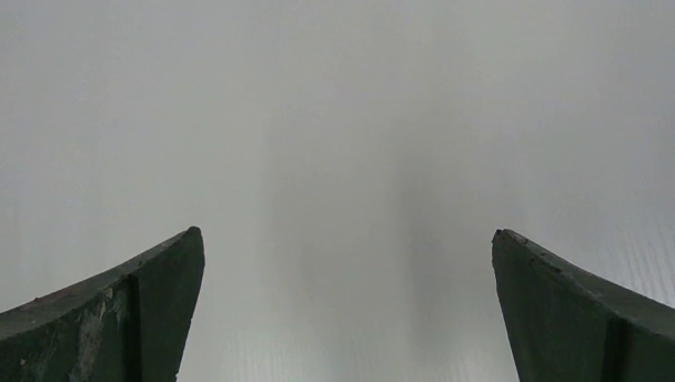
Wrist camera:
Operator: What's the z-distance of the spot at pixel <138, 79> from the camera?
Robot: I'd say 398mm.
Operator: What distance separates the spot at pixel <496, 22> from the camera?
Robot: Roughly 284mm.
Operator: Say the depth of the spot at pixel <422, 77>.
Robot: Around 296mm.
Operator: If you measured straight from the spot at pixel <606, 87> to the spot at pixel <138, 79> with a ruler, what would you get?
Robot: Looks like 345mm.
